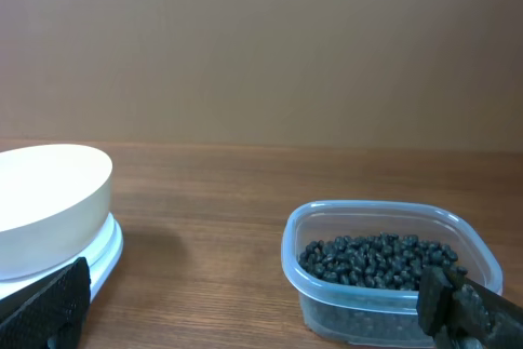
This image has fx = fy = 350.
required lateral move for the bowl at [15, 207] = left
gripper approach offset of the bowl at [15, 207] (cm) = 25
